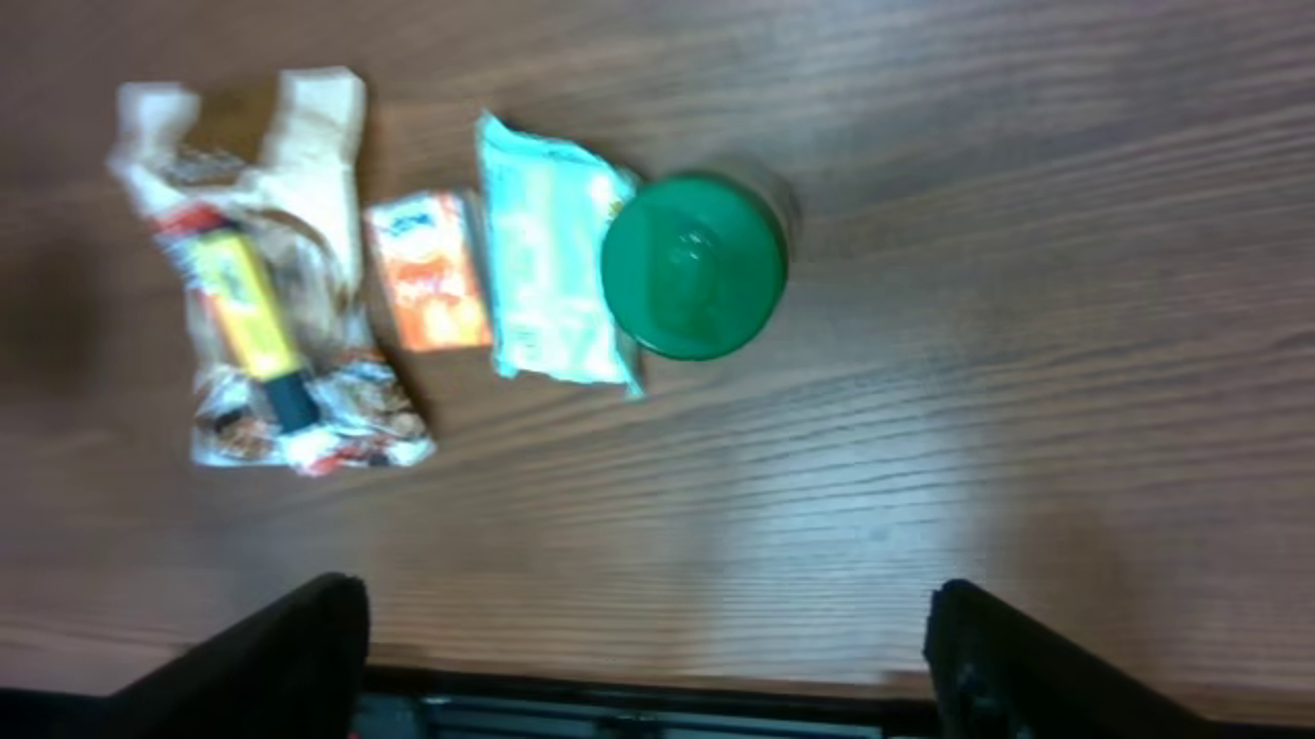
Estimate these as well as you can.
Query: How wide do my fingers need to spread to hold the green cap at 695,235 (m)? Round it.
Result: About 0.06 m across.
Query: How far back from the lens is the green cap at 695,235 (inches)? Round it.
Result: It's 9 in away.
